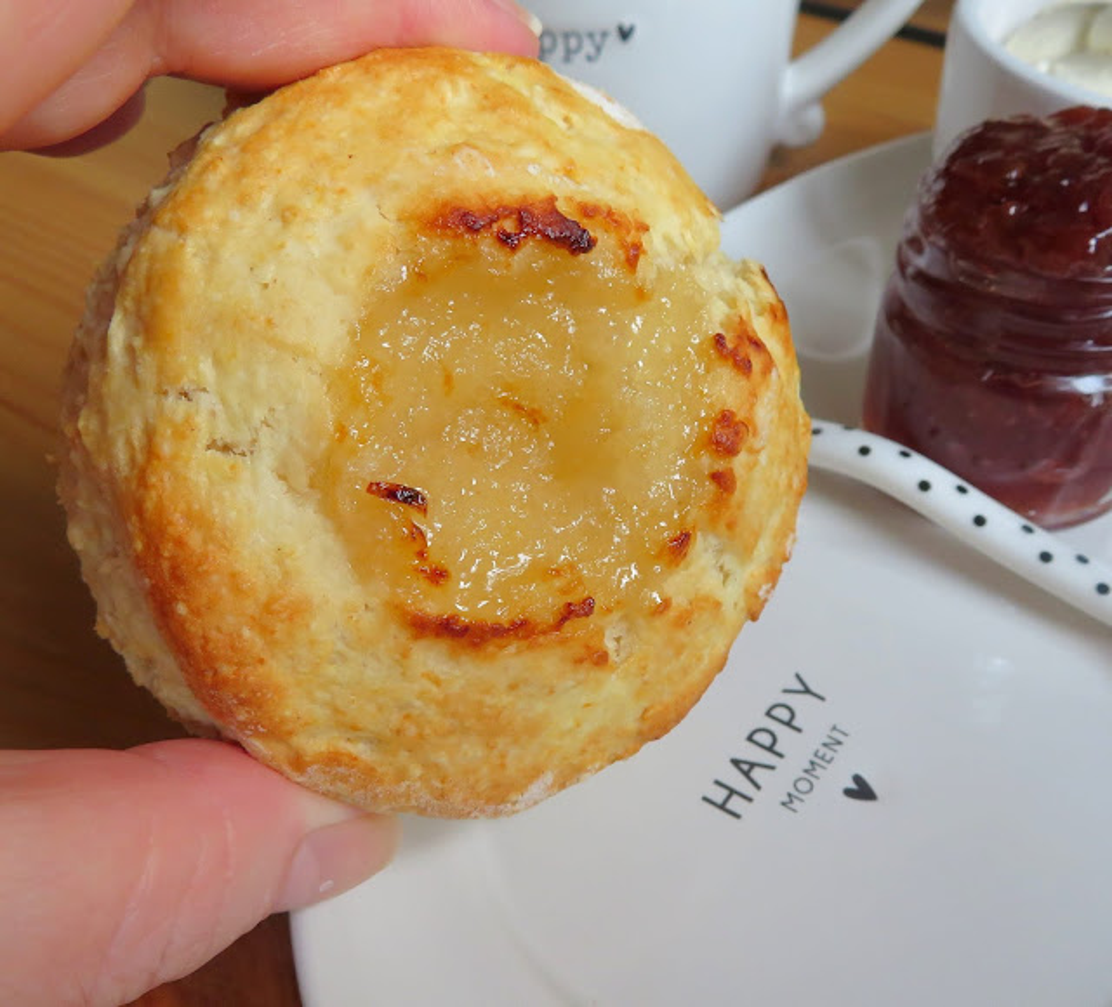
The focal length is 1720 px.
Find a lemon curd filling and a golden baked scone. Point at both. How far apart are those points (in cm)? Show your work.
Lemon curd filling: at (520, 433), depth ≈ 15.4 cm
Golden baked scone: at (431, 434), depth ≈ 15.1 cm
Gap across the image ≈ 0.8 cm
Depth gap = 15.4 − 15.1 = 0.3 cm
Distance = √(gap across the image² + depth gap²) = √(0.8² + 0.3²) = 0.9 cm
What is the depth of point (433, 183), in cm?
15.1
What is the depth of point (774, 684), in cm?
19.7
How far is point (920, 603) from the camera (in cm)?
20.6
